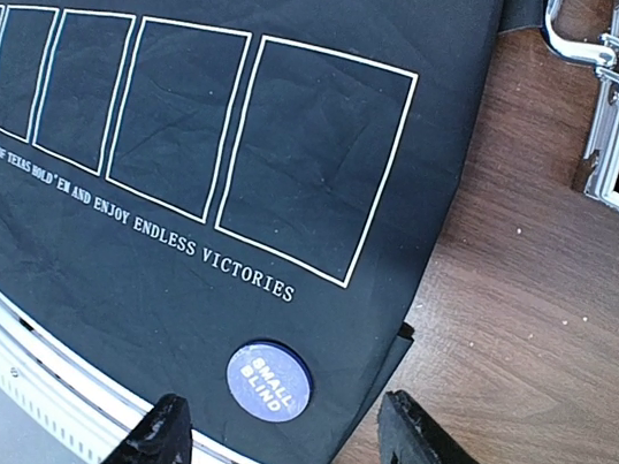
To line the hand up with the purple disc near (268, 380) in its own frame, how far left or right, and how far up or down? Move 0.6 cm left and 7.2 cm down.
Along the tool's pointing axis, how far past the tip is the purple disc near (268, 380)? It's 7.6 cm.
